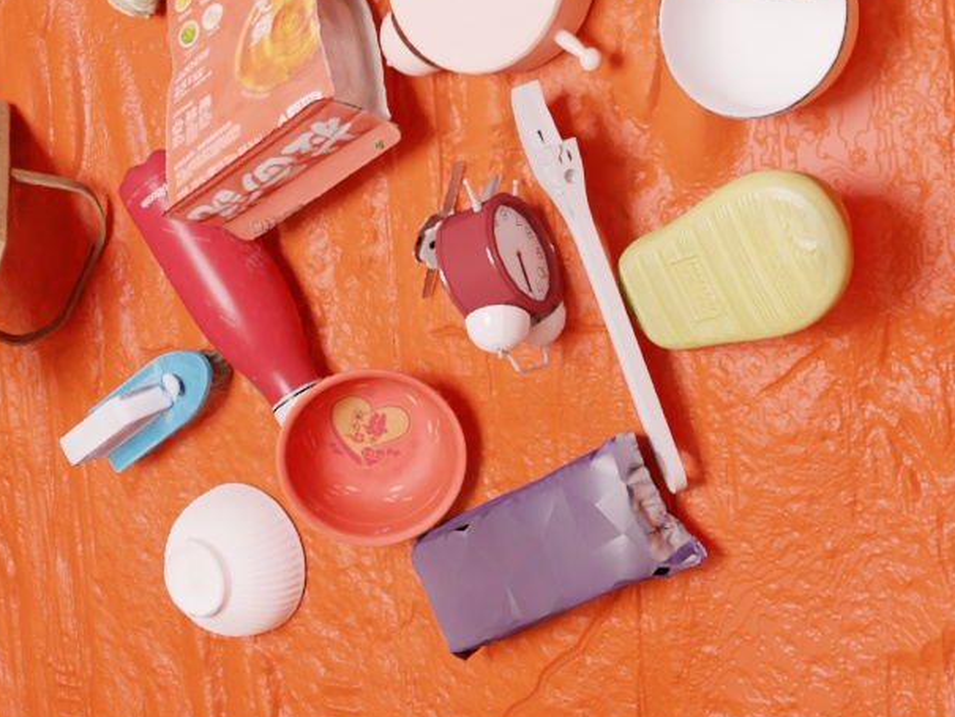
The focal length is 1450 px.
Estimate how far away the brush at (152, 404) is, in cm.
111.2
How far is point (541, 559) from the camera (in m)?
0.93
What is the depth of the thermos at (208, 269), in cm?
105.6
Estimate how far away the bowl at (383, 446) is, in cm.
100.5
